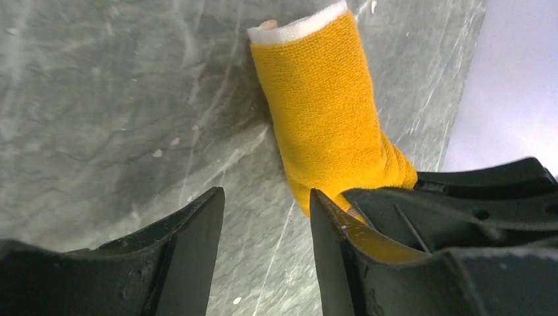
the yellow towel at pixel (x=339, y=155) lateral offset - right by 3.9 cm
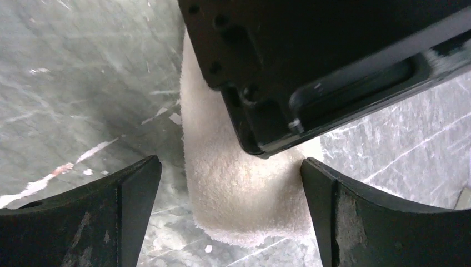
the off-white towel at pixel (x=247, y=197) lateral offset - right by 1.0 cm
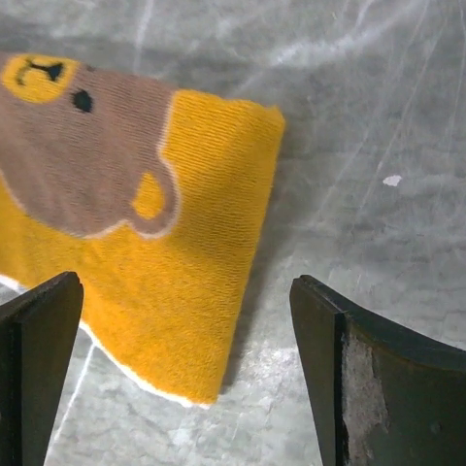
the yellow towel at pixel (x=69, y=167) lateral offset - left by 5.7 cm
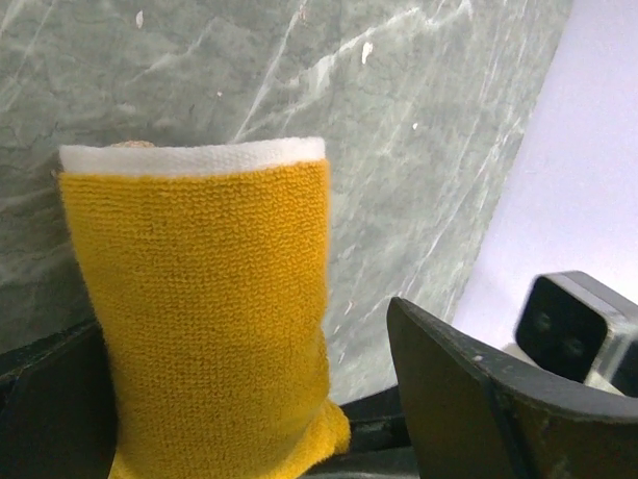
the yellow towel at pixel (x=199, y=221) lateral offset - left by 1.1 cm
